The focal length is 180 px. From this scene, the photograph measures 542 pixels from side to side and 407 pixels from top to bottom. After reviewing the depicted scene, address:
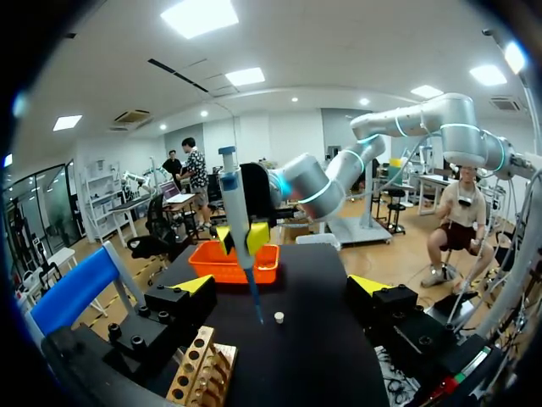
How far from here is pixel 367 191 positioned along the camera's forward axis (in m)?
2.21

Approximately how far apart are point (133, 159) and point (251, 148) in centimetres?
363.1

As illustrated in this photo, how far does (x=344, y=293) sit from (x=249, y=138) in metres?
4.97

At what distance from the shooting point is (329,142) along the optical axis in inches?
193.56

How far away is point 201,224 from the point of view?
3.04 meters

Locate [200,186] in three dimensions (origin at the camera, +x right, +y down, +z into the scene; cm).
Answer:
(-129.7, -40.9, 273.3)

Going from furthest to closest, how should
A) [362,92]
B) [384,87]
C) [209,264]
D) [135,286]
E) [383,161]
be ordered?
[383,161] > [362,92] > [384,87] > [209,264] > [135,286]

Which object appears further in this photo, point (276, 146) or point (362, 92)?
point (276, 146)

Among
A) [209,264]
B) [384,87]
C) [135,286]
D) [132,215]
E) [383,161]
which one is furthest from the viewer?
[383,161]

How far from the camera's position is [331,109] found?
4585mm

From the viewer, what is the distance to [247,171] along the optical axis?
0.892 ft

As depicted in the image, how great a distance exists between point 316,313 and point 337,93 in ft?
13.81

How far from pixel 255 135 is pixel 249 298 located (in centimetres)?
490.3

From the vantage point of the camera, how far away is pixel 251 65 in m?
2.05

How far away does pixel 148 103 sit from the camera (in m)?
2.34

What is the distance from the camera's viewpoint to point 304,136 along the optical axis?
4887 mm

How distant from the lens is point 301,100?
150.81 inches

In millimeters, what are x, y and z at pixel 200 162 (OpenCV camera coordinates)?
(-1286, -805, 2649)

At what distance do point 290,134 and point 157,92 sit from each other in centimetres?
372.3

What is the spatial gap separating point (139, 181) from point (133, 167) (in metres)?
2.83

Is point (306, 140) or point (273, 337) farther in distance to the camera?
point (306, 140)

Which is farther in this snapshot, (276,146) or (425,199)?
(276,146)

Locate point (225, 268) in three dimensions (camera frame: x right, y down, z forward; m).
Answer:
(-0.163, 0.171, 0.511)
